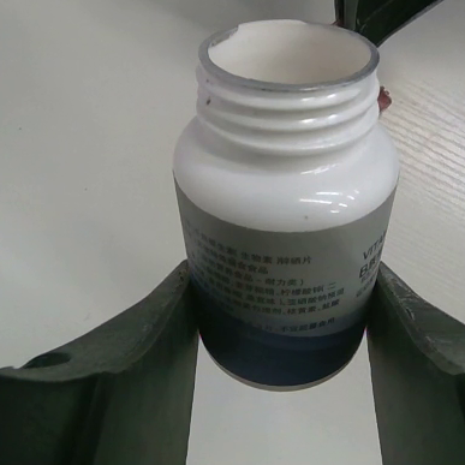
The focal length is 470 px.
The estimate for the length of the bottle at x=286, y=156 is 9 cm.
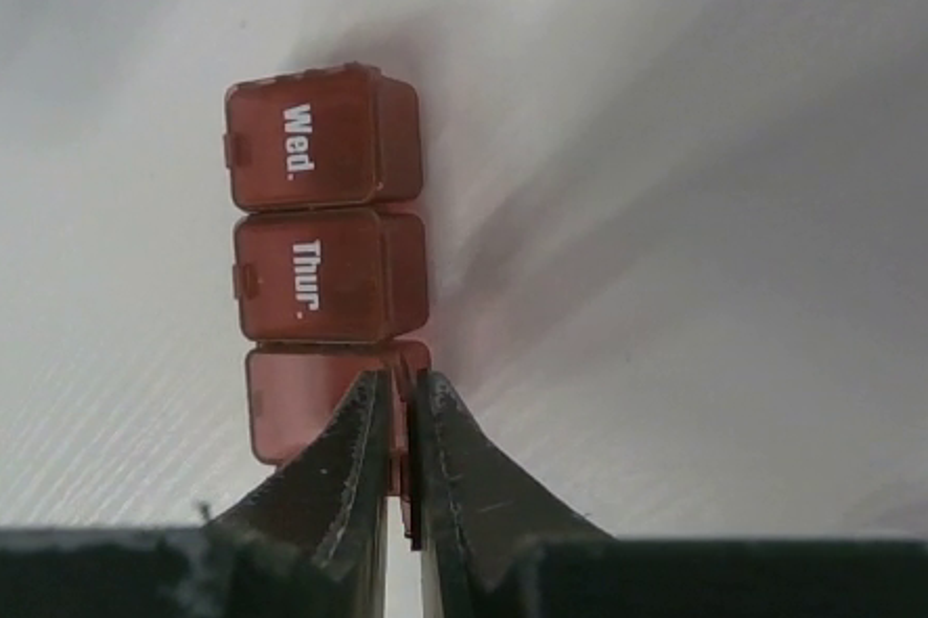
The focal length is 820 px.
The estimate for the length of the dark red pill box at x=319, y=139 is 4 cm.
